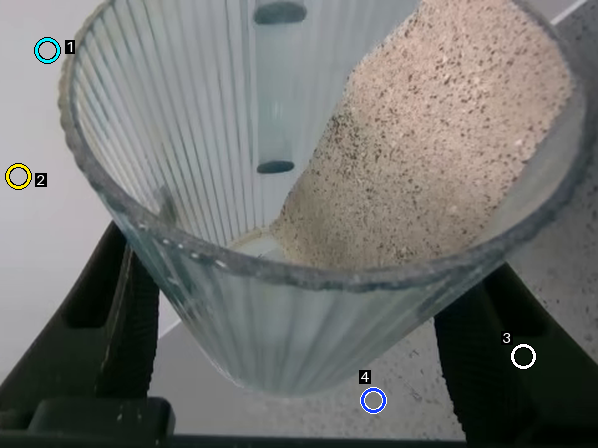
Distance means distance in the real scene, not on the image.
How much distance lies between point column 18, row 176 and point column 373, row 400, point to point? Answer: Around 16.2 inches.
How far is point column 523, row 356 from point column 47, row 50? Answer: That's roughly 14.8 inches.
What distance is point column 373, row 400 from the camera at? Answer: Depth: 13.5 inches.
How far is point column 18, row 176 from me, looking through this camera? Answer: That's 15.5 inches.
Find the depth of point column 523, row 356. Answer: Estimated at 3.1 inches.
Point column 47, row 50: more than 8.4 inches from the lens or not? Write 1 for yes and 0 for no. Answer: 1
